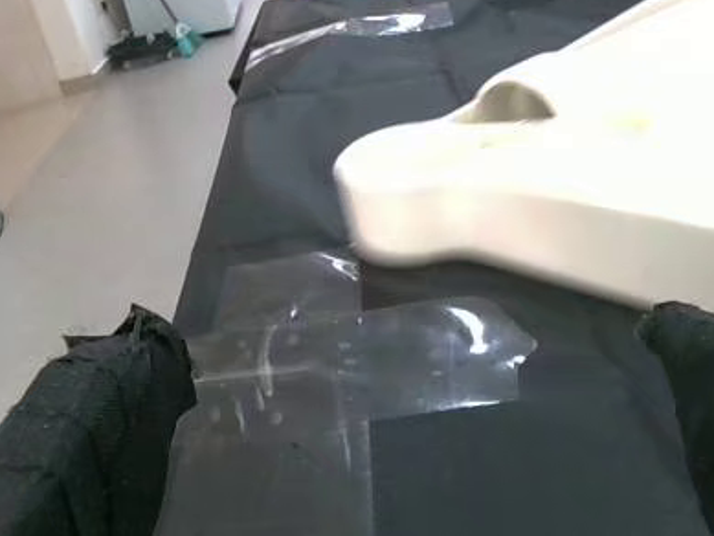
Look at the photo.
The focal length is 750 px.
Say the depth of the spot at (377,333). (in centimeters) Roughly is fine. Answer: It's 25cm away.
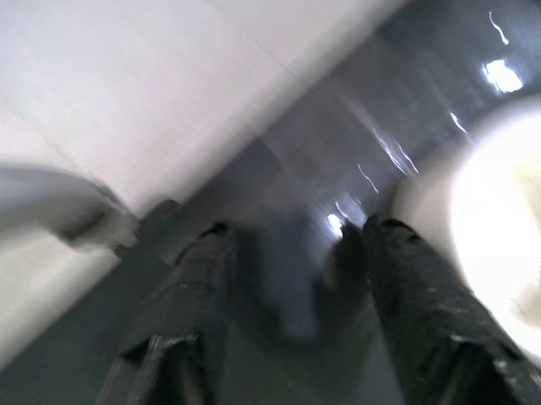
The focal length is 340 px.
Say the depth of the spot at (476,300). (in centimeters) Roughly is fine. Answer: It's 7cm away.
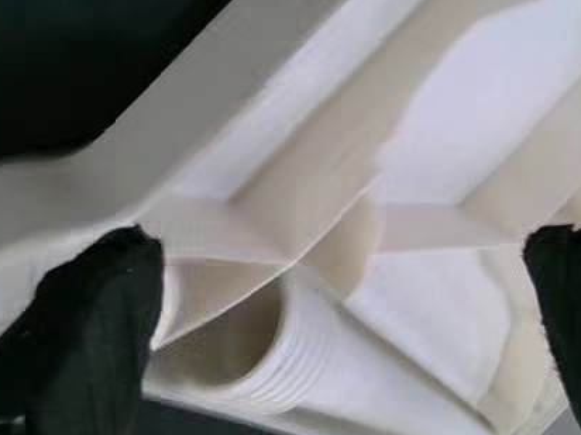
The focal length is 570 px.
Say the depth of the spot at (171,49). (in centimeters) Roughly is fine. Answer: It's 12cm away.
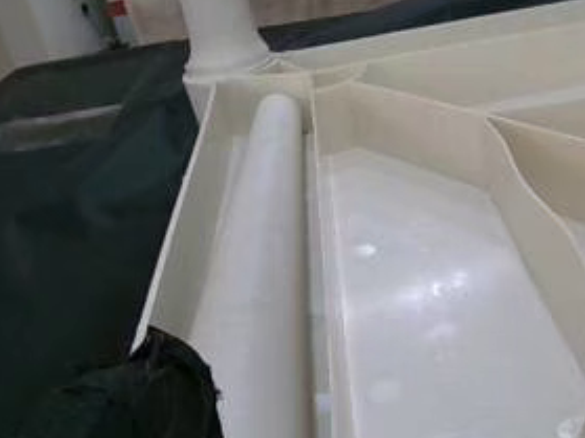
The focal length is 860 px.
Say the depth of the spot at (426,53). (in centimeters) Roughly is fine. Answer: It's 43cm away.
